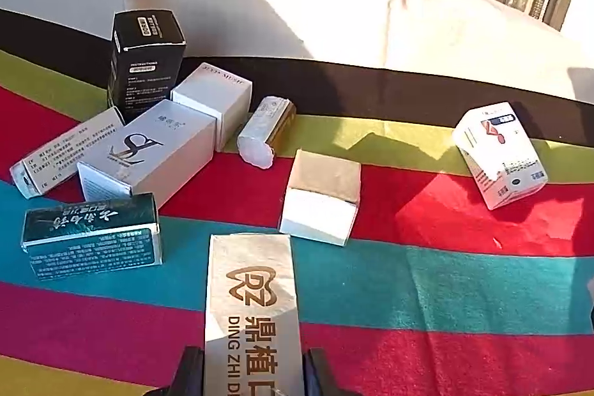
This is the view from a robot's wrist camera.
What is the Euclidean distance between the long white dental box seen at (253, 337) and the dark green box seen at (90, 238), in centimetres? roughly 10.1 centimetres
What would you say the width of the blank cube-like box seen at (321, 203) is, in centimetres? I'd put it at 4.0 centimetres.
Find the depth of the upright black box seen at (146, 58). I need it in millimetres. 203 millimetres, roughly.
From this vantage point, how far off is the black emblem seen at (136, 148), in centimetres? The black emblem seen at (136, 148) sits about 21.0 centimetres away.
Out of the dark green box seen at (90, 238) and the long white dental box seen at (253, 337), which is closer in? That would be the long white dental box.
